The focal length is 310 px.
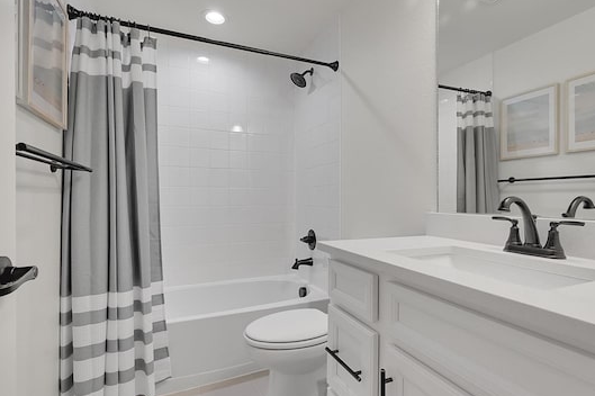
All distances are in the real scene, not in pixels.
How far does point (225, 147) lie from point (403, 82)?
1.60m

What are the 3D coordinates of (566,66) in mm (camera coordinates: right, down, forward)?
(830, -404, 967)

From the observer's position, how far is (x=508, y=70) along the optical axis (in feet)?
3.70

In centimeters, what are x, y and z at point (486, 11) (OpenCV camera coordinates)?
(73, -72, 121)

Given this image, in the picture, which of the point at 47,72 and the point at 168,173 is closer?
the point at 47,72

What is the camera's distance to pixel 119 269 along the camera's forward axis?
1540 millimetres

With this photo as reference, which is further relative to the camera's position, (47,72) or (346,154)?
(346,154)

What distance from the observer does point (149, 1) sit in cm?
197

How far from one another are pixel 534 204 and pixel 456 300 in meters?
0.65

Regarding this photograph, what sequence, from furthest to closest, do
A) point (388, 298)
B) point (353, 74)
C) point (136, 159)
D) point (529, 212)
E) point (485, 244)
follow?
point (353, 74) → point (136, 159) → point (485, 244) → point (529, 212) → point (388, 298)

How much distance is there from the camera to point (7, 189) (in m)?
0.62

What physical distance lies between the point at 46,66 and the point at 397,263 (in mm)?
1440

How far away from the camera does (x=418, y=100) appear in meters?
1.46

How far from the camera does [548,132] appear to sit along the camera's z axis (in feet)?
3.33

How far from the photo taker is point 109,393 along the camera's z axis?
1.49 metres

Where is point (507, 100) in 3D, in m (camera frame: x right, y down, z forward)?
(0.77, -0.36, 1.14)

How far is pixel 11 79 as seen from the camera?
25.3 inches

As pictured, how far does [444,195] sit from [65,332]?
1828 mm

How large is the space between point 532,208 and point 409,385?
731mm

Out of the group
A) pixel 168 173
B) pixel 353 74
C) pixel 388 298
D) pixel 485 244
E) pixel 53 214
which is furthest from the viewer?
pixel 168 173

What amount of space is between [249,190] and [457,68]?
187 centimetres

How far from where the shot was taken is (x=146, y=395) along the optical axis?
1.62m
